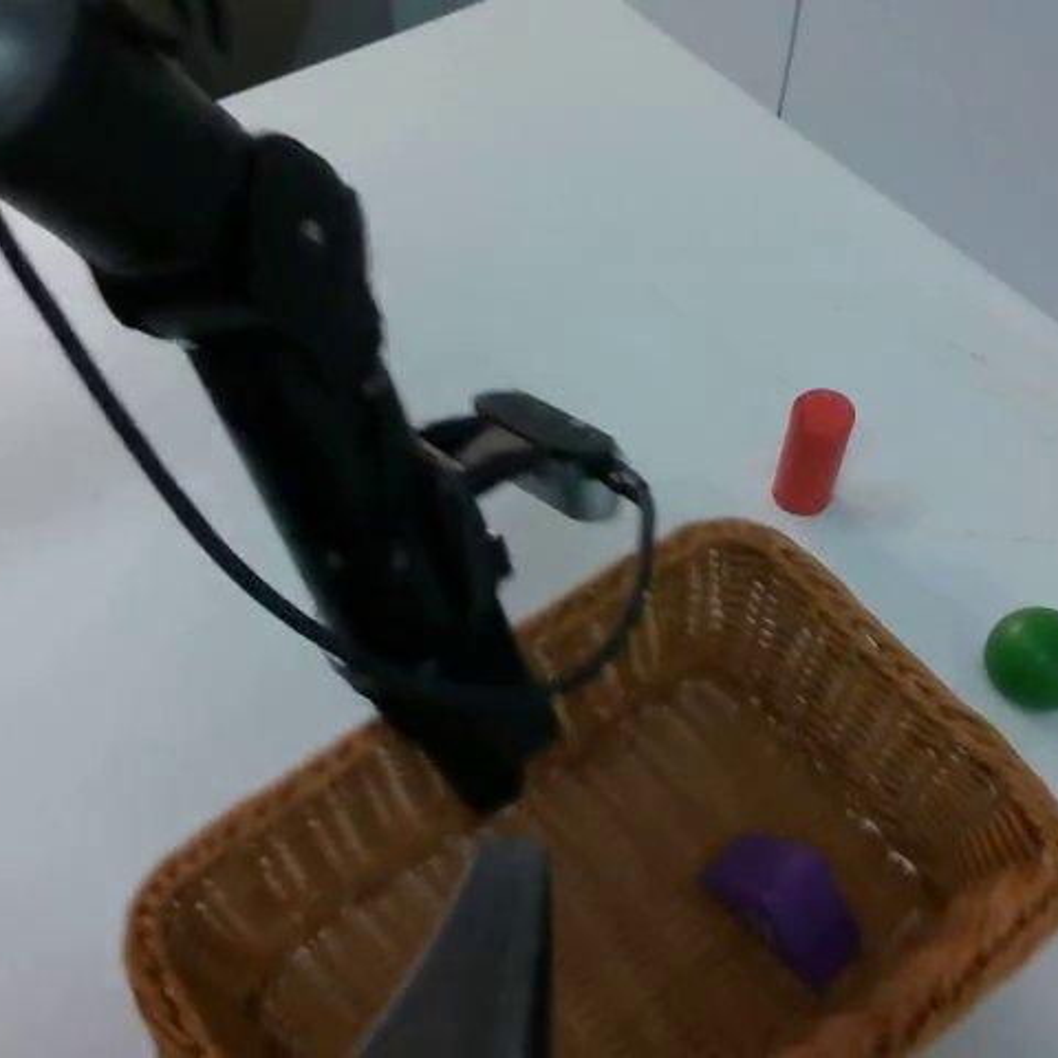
open gripper how much for the red cylinder, in inches? No need to be exact.
1 in, roughly.
Guess how far the red cylinder is from the lens. Use inches. No need to be exact.
25 in from the camera.
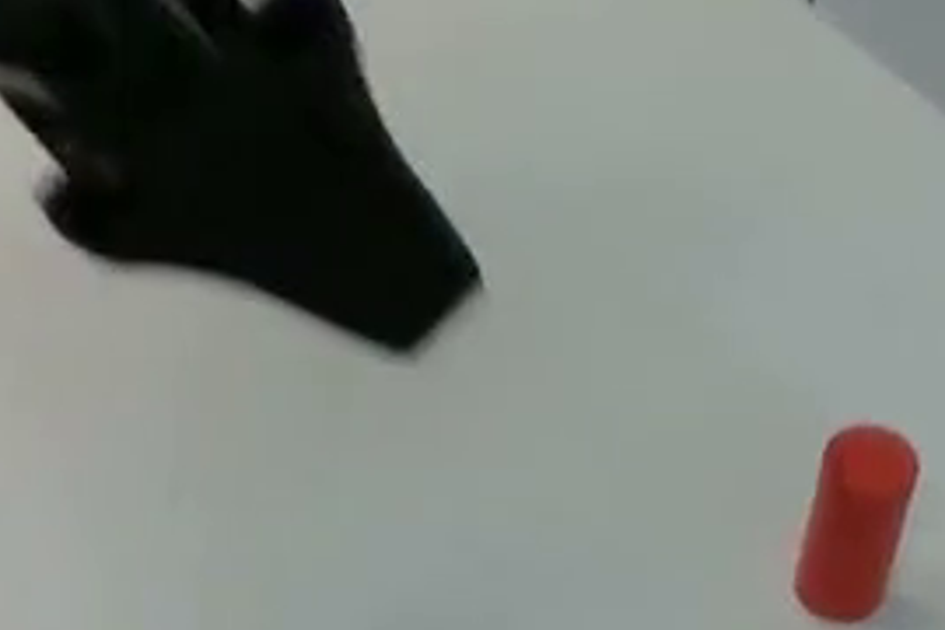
Guess how far the red cylinder is from the lens. Use inches. No need to be exact.
25 in from the camera.
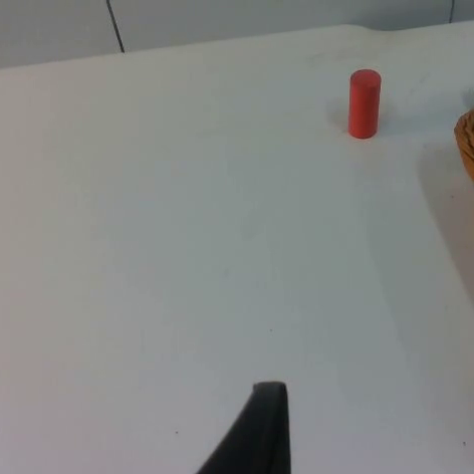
Guess how far the red cylinder is from the lens. Use inches. No need to be exact.
24 in from the camera.
